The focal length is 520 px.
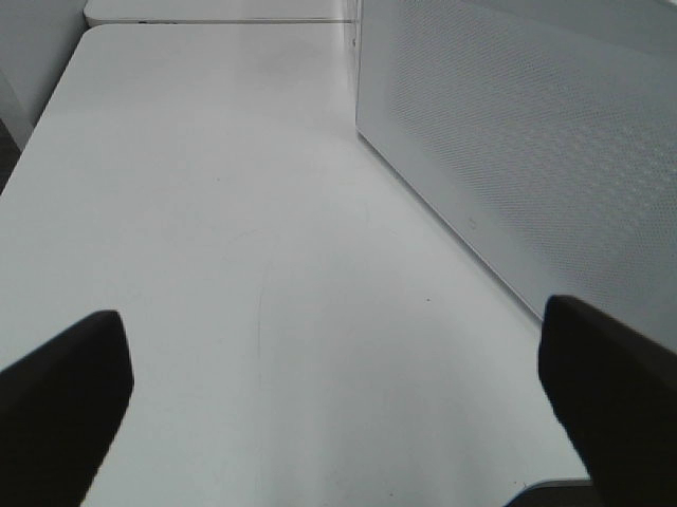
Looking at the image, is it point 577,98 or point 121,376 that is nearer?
point 121,376

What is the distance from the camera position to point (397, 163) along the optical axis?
1.622ft

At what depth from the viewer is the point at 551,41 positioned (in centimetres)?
29.3

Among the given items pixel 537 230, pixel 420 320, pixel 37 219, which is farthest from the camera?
pixel 37 219

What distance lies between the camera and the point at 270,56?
25.25 inches

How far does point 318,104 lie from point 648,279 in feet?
1.264

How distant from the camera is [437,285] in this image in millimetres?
425

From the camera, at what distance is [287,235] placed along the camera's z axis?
46.1cm

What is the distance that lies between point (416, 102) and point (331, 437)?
0.265m

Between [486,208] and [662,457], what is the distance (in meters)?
0.329

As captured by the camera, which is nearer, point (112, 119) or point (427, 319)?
point (427, 319)

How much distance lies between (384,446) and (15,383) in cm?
29.5

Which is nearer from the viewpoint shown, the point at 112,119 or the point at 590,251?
the point at 590,251

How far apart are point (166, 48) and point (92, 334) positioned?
0.623 m

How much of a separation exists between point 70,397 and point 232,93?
0.535 metres

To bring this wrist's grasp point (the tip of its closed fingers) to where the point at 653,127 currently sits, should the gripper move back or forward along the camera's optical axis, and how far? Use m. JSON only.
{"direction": "forward", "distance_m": 0.139}

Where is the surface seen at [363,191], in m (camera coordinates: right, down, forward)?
(0.025, -0.037, 0.494)

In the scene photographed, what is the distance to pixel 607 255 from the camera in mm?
314

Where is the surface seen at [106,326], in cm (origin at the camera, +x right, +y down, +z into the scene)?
(-4.8, 2.0, 11.0)

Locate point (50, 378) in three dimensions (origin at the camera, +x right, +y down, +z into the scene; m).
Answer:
(-0.049, 0.026, 0.091)

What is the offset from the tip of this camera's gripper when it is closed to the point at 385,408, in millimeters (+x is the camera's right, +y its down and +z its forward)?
(34, 91, 240)

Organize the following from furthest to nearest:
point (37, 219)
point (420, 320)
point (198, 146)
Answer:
1. point (198, 146)
2. point (37, 219)
3. point (420, 320)

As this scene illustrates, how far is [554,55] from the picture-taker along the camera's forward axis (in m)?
0.295

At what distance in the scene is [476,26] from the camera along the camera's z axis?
0.340 m

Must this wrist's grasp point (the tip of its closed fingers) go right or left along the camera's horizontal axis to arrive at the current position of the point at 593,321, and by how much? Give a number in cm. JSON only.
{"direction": "right", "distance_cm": 5.1}

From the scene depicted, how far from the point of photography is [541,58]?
0.304 m

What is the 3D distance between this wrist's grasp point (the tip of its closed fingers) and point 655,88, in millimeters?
223
